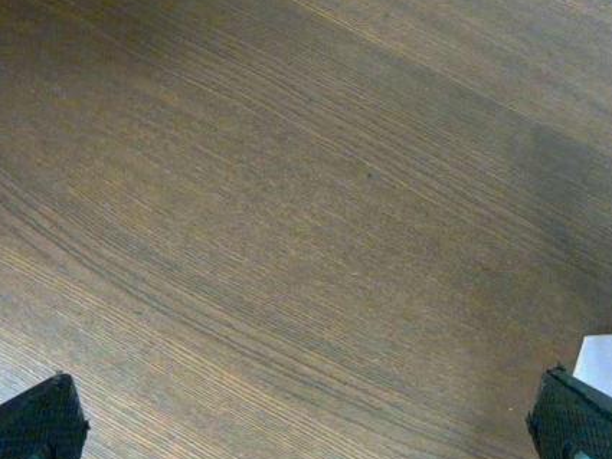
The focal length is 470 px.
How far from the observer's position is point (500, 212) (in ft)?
1.157

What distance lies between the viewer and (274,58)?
1.246 feet

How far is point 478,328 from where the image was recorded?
0.329 metres

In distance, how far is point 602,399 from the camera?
0.077 metres

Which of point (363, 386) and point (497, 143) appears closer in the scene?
point (363, 386)

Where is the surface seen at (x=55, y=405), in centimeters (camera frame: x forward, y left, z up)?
(8.6, 4.6, -3.3)

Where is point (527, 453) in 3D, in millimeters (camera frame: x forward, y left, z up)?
(308, -149, -151)

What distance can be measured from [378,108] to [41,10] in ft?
0.939

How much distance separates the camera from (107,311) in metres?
0.321

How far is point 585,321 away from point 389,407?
0.157 metres

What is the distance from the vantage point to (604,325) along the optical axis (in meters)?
0.333

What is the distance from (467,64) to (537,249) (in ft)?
0.534

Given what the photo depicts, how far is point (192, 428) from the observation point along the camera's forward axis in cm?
30.4

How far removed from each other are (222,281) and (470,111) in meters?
0.236

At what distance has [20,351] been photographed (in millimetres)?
312

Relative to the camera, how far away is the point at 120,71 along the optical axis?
1.218 ft

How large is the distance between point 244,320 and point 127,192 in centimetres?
12.8

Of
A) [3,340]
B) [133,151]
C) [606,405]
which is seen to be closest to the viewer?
[606,405]

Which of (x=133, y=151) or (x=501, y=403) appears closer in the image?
(x=501, y=403)

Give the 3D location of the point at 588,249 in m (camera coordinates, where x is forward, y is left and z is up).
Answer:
(0.348, -0.213, -0.015)

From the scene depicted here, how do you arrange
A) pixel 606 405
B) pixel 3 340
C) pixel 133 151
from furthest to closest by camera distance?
pixel 133 151 > pixel 3 340 > pixel 606 405
